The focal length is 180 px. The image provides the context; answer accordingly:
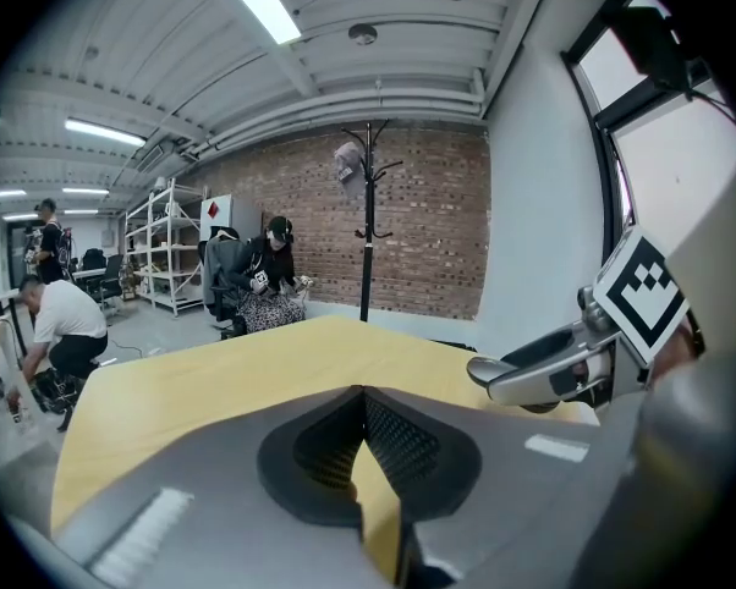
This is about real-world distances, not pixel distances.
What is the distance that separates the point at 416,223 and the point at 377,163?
0.778 m

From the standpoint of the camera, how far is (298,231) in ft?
6.671

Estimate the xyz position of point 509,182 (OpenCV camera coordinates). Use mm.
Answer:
(1234, -971, 1251)

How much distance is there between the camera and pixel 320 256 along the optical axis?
2.048 metres

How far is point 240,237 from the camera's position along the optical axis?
169.9 cm

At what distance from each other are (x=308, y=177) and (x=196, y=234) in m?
2.273

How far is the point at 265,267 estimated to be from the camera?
1327 millimetres

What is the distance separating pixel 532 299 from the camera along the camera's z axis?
1.007 meters

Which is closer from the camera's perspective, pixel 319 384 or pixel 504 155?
pixel 319 384

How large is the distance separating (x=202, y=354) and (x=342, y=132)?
246.0 centimetres

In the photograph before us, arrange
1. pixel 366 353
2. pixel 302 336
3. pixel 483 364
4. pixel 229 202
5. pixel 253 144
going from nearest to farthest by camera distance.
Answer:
pixel 483 364 → pixel 366 353 → pixel 302 336 → pixel 229 202 → pixel 253 144

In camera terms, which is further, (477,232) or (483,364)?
(477,232)

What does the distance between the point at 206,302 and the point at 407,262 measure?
1.924 metres

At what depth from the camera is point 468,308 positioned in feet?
6.094

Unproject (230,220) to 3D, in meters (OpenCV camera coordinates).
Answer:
(-1.385, -0.758, 1.530)

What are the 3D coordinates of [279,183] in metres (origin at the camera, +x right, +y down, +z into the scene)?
(-1.088, -1.384, 1.957)

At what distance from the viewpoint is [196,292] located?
238.4 centimetres

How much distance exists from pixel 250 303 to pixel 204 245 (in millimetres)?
654

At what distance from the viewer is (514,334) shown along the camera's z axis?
116.8cm

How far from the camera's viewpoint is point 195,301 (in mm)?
2294

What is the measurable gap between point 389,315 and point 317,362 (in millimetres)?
1762

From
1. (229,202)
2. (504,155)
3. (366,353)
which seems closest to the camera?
(366,353)

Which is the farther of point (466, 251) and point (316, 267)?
point (316, 267)
